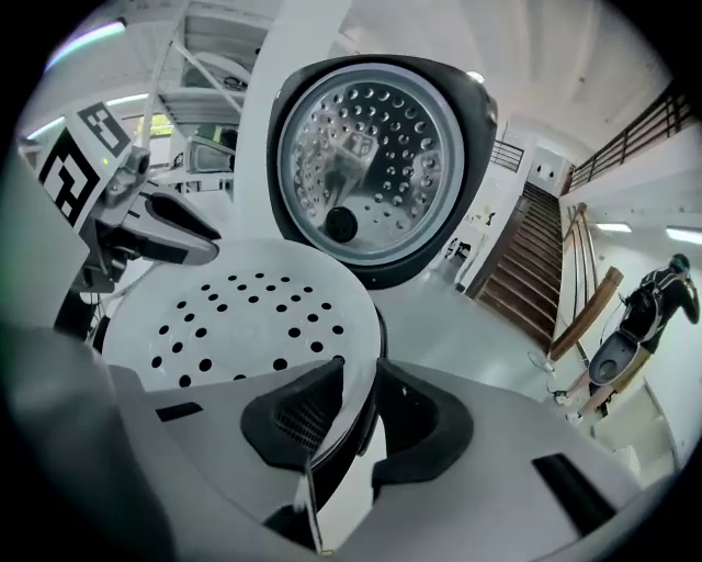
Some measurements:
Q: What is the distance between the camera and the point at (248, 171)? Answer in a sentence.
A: It's 51.9 centimeters away.
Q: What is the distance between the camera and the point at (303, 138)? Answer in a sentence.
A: It's 16.3 centimeters away.
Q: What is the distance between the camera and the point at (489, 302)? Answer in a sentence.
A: It's 176.1 centimeters away.
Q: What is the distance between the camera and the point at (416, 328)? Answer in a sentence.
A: It's 128.0 centimeters away.
